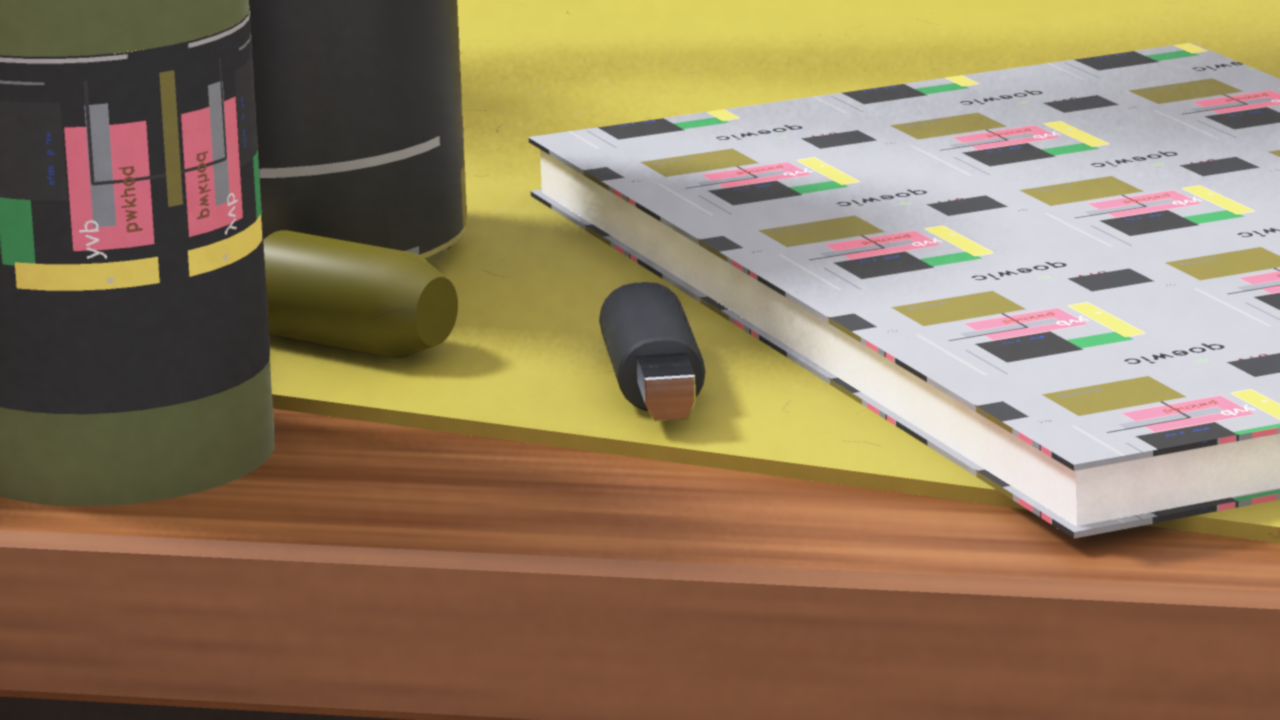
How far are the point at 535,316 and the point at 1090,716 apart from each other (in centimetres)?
15.6

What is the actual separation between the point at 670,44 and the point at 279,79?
197 millimetres

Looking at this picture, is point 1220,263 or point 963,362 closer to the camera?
point 963,362

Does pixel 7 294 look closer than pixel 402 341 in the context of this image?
Yes

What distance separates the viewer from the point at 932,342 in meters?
0.699

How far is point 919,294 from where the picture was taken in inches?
28.48

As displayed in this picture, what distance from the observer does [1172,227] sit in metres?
0.756

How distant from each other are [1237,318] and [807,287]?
0.072m

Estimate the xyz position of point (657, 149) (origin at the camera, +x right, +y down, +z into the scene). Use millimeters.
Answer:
(3, -39, 814)

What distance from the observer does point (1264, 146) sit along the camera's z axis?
2.636 ft

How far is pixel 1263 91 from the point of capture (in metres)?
0.841

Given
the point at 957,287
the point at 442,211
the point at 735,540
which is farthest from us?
the point at 442,211

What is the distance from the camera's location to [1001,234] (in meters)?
0.755

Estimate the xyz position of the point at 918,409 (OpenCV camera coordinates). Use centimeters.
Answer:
(4.4, 0.8, 69.1)

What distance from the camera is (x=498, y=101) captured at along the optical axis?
2.944 ft

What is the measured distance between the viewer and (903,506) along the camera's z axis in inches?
26.29

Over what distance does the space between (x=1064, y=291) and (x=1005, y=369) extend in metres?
0.042

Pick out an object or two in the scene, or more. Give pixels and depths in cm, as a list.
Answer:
- plug [652,350]: 70.2 cm
